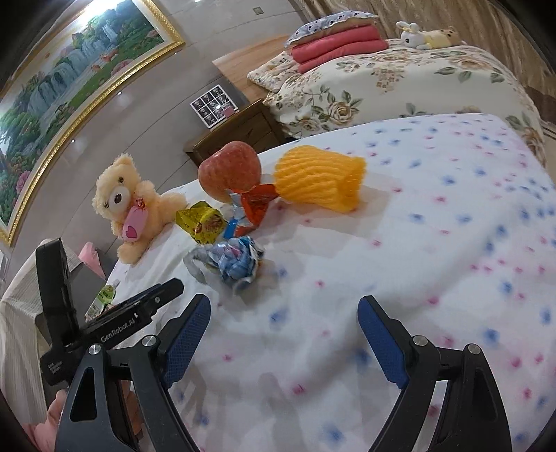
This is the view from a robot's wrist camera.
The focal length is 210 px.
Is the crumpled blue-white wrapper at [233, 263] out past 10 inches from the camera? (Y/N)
N

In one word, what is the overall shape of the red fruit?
Round

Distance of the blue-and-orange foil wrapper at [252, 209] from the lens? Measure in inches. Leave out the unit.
8.8

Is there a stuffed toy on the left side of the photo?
Yes, there is one

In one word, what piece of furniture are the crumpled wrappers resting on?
Table

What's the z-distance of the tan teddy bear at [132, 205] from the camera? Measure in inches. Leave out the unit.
13.5

